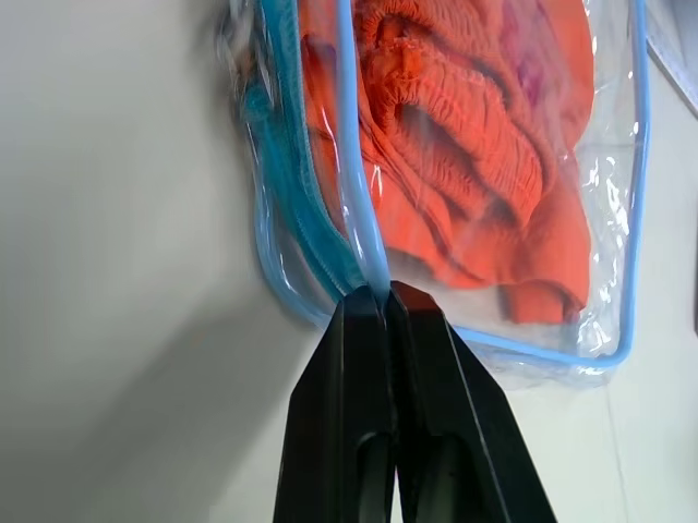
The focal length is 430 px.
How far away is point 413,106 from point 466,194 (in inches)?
1.45

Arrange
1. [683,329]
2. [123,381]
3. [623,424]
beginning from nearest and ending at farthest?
[123,381]
[623,424]
[683,329]

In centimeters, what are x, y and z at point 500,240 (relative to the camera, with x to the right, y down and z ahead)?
(5.7, -0.7, 15.9)

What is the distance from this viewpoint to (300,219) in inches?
4.07

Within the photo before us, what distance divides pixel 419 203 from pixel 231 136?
0.192 ft

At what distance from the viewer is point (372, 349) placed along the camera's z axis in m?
0.068

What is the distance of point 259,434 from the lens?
110 millimetres

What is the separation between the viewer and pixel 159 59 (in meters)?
0.119

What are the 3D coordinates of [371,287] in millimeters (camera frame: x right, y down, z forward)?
(6, 5, 89)

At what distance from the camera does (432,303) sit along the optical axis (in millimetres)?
80

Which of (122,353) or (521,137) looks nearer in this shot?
(122,353)

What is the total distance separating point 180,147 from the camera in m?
0.116

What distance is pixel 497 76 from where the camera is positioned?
5.73 inches

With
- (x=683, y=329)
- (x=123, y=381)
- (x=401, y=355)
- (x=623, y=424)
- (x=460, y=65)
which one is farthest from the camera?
(x=683, y=329)

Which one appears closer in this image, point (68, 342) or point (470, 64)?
point (68, 342)

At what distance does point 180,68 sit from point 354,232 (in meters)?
0.075

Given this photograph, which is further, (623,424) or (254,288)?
(623,424)

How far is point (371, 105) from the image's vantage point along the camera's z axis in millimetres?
117

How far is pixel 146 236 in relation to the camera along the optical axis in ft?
0.345

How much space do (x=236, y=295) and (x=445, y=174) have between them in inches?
2.87

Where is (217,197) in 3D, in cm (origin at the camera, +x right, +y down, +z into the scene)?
(-3.5, -1.7, 11.8)

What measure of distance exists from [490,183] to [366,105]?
55 millimetres

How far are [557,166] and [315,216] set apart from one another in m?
0.124
